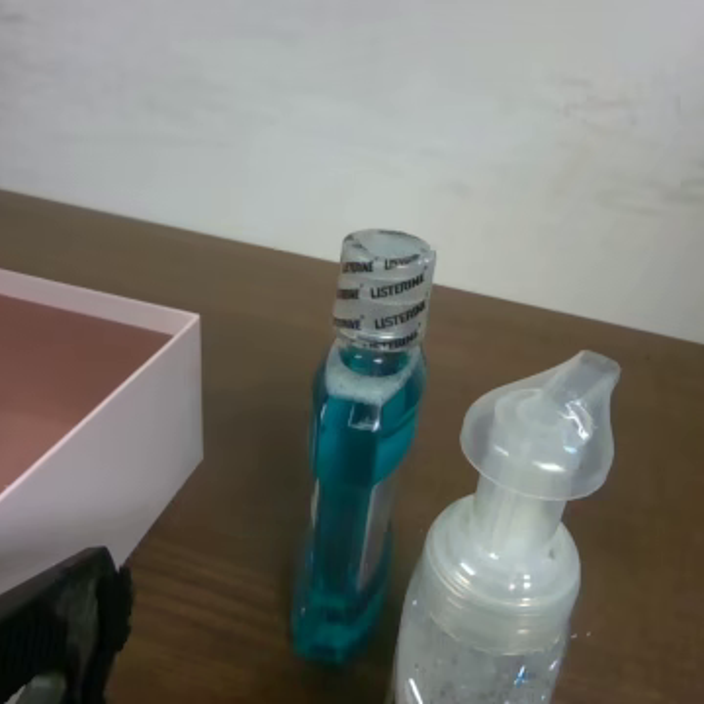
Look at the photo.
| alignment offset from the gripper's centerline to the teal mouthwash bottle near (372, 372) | 1.8 cm to the left and 2.3 cm down |
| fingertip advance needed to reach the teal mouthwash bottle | 11.6 cm |
